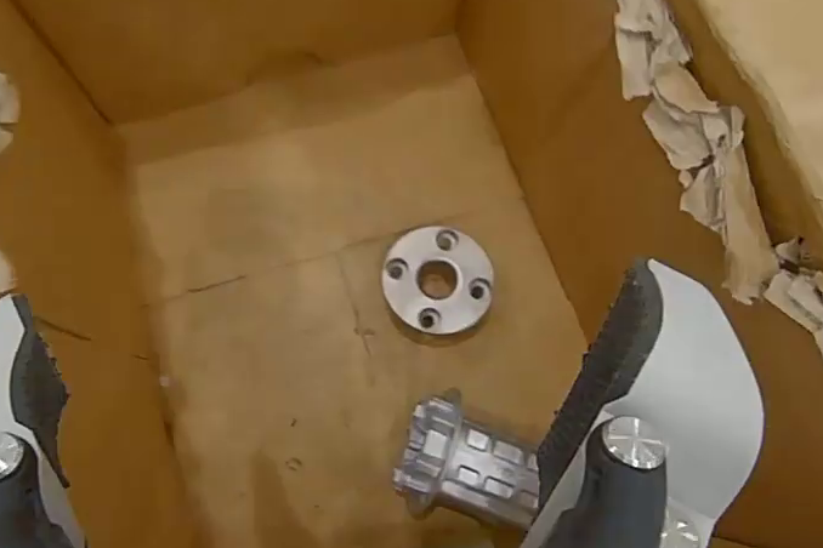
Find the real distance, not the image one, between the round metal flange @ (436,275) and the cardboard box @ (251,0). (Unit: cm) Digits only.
16.6
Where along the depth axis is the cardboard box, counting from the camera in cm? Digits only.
28.5
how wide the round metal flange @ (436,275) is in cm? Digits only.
5.7
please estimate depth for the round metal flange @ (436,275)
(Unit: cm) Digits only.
30.5
